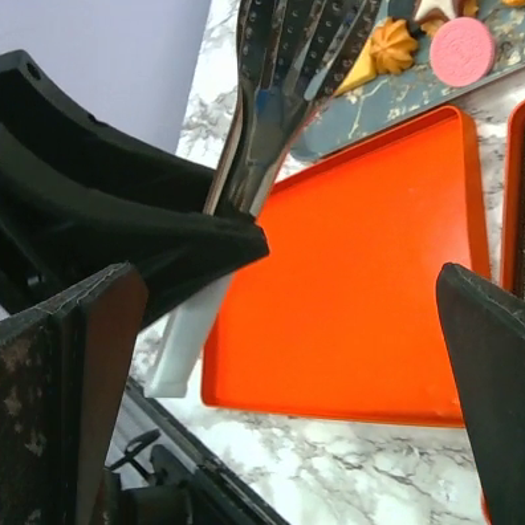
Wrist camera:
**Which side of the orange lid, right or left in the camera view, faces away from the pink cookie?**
left

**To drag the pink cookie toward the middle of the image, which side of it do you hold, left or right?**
left

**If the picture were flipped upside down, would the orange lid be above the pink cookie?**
yes

